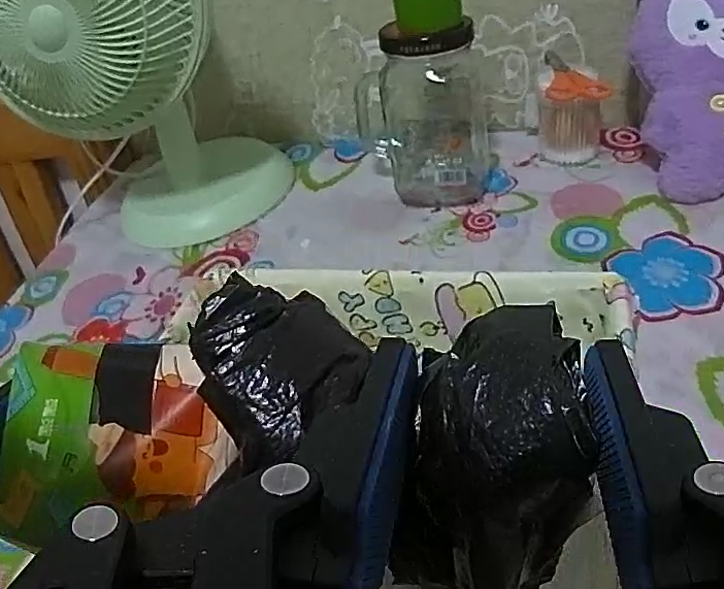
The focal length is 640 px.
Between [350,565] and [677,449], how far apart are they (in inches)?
1.89

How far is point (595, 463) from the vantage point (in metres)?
0.096

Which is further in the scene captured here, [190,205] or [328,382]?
[190,205]

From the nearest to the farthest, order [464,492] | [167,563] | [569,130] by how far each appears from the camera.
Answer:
[167,563] → [464,492] → [569,130]

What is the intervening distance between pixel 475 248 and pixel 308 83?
0.902ft

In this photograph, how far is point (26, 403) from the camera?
144mm

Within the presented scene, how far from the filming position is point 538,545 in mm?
103

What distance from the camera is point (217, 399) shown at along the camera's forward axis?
0.124 metres

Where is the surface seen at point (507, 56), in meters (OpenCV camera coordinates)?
(0.132, -0.220, 0.548)

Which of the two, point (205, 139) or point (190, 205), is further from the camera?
point (205, 139)

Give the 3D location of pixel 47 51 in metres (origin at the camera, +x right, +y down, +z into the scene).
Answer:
(-0.227, -0.155, 0.381)

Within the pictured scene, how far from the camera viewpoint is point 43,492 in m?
0.135

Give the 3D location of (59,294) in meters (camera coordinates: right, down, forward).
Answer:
(-0.260, 0.008, 0.501)

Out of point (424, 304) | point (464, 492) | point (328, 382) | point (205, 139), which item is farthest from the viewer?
point (205, 139)

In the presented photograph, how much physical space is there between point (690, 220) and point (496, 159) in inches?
7.39

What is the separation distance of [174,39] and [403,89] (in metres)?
0.171

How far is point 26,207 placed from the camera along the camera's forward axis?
0.764 m

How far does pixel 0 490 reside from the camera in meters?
0.138

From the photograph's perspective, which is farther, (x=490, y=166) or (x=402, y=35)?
(x=490, y=166)

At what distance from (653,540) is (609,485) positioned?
0.019m

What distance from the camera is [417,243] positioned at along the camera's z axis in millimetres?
469

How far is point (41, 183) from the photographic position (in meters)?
0.732

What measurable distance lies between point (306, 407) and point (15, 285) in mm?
935
